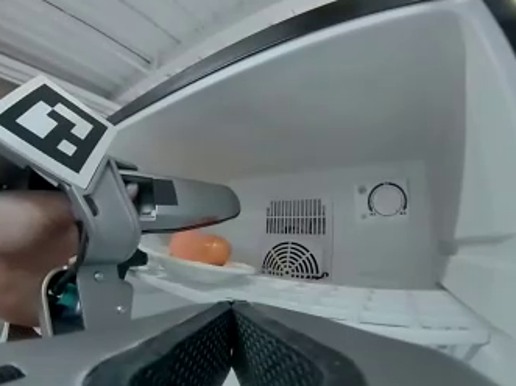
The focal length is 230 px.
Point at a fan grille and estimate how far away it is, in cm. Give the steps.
Pixel: (289, 260)
Opposite edges: (264, 256), (317, 262)
Size in the image = √((317 − 264)² + (262 − 256)²) = 53 px
Actual size ≈ 7.1 cm
Distance = focal length × actual size / size in the image = 230 × 7.1 / 53 = 30.8 cm
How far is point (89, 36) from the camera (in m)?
1.797
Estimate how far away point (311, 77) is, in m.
0.141
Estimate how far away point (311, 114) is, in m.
0.181
